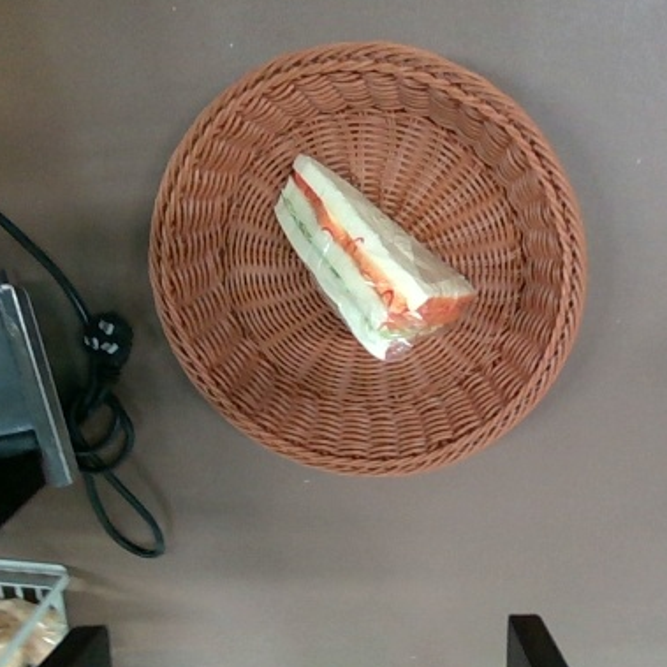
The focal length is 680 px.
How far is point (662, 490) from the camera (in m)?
0.564
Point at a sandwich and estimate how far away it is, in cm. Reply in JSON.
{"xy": [368, 259], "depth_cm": 40.5}
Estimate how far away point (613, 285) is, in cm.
50.4
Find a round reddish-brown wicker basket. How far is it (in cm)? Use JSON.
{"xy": [227, 373], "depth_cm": 49.5}
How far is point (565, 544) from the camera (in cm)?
59.0
